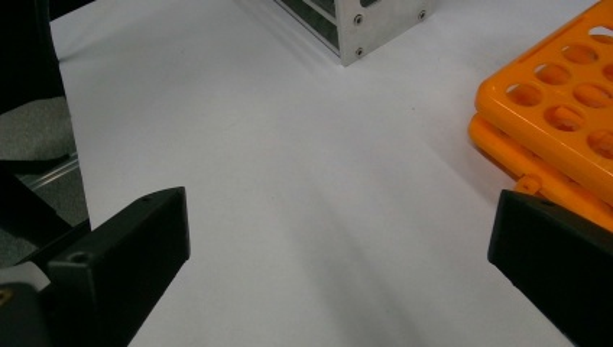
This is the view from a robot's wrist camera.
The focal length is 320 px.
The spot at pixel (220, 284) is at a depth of 19.9 centimeters.
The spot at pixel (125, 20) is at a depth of 38.7 centimeters.
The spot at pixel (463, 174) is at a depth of 20.6 centimeters.
